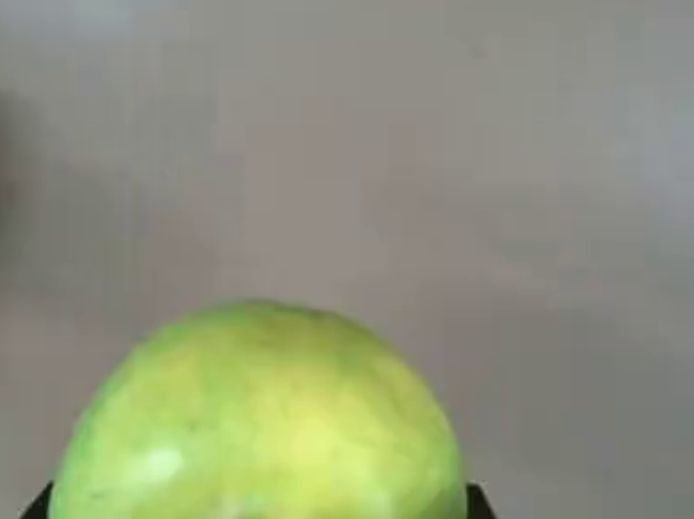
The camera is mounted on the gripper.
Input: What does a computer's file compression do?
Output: Makes files take up less space
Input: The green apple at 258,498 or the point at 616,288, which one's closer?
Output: green apple at 258,498
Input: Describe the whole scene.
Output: A round, yellow-green object that looks like a fruit fills much of the lower part of the view, with small dark parts showing on either side of it. Behind it is a plain, blurry greyish surface with nothing else clearly visible on it.
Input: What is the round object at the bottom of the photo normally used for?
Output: It looks like a fruit, for eating
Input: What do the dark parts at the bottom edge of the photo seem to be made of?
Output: Possibly black plastic or rubber
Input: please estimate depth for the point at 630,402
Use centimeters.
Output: 36.8
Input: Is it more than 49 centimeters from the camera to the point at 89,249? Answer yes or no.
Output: No.
